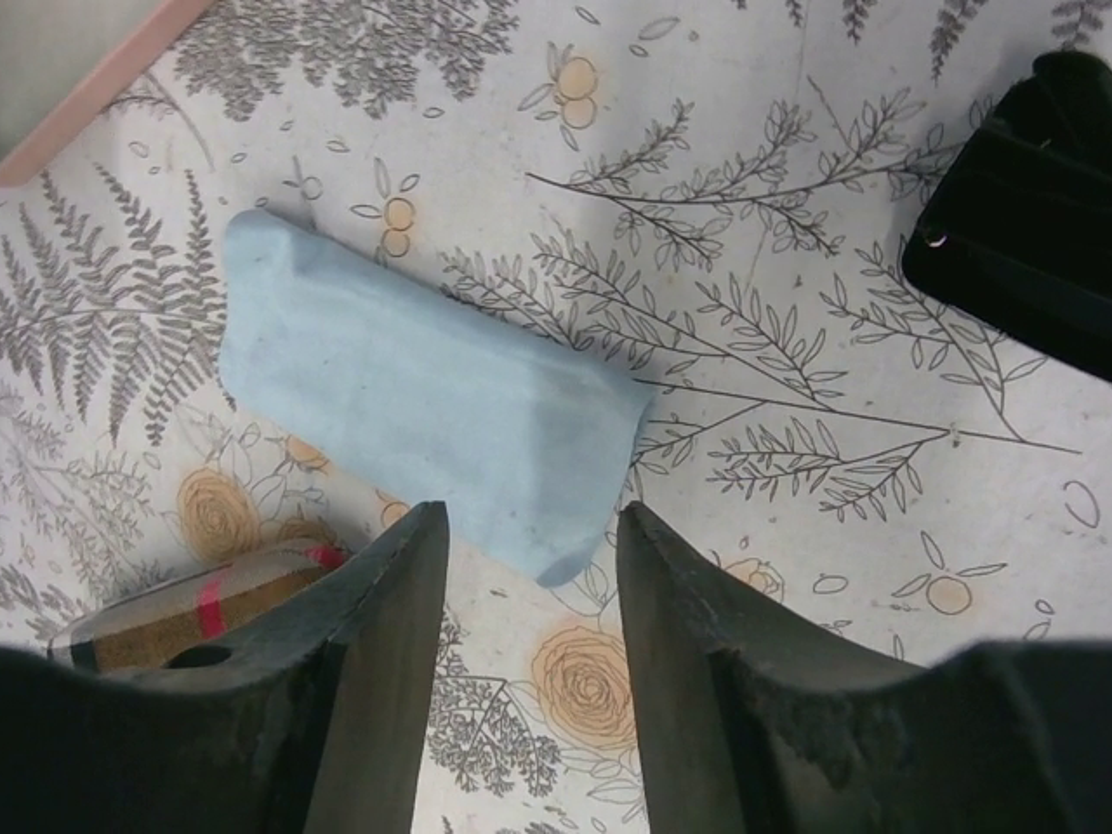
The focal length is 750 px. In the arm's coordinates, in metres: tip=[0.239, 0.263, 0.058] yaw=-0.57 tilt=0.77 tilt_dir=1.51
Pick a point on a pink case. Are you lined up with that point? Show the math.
Pink case: at (7, 165)
Where the gripper would land if it went straight down: (619, 453)
Error right in the image ~ -0.216 m
Error up in the image ~ 0.083 m
Image right, in the arm's axes = (cos(yaw), sin(yaw)) = (cos(-0.57), sin(-0.57)) = (0.842, -0.540)
Image up, in the arm's axes = (-sin(yaw), cos(yaw)) = (0.540, 0.842)
Move = error right * image right + error up * image up = -0.216 * (0.842, -0.540) + 0.083 * (0.540, 0.842) = (-0.137, 0.187) m
Goal = tip + move = (0.239, 0.263) + (-0.137, 0.187) = (0.102, 0.450) m
Distance to move = sqrt((-0.137)**2 + 0.187**2) = 0.232 m
Lined up (within 0.02 m)? 0.232 >= 0.02, so no
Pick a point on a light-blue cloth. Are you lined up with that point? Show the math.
Light-blue cloth: at (457, 409)
Where the gripper would land if it went straight down: (619, 453)
Error right in the image ~ -0.049 m
Error up in the image ~ 0.008 m
Image right, in the arm's axes = (cos(yaw), sin(yaw)) = (cos(-0.57), sin(-0.57)) = (0.842, -0.540)
Image up, in the arm's axes = (-sin(yaw), cos(yaw)) = (0.540, 0.842)
Move = error right * image right + error up * image up = -0.049 * (0.842, -0.540) + 0.008 * (0.540, 0.842) = (-0.037, 0.033) m
Goal = tip + move = (0.239, 0.263) + (-0.037, 0.033) = (0.202, 0.296) m
Distance to move = sqrt((-0.037)**2 + 0.033**2) = 0.050 m
Lined up (within 0.02 m)? 0.050 >= 0.02, so no
